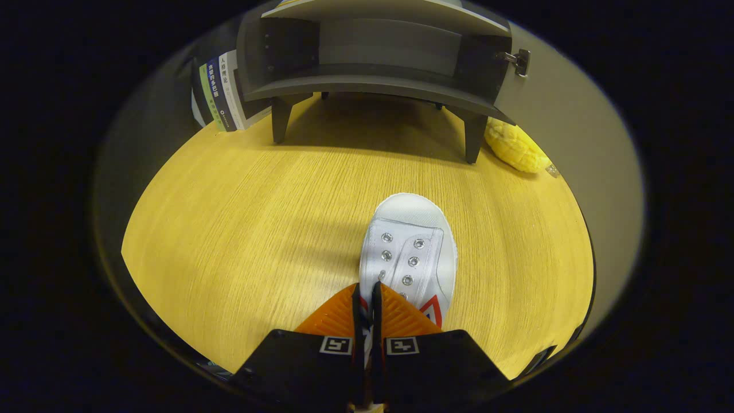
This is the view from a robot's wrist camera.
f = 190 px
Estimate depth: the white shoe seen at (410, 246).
14.3 cm
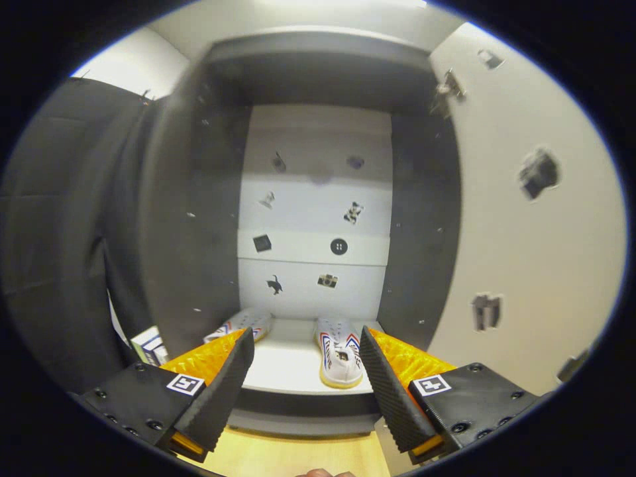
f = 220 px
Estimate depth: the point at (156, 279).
19.1 cm
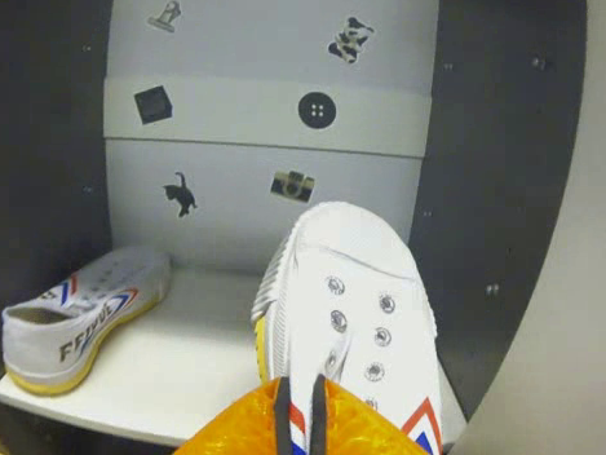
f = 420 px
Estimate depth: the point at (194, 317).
36.9 cm
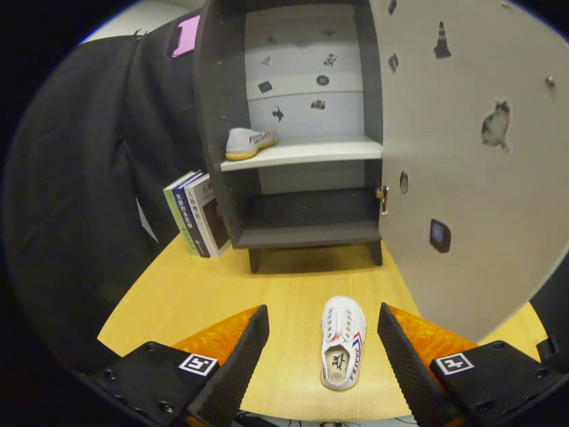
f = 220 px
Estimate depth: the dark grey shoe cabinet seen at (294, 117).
60.9 cm
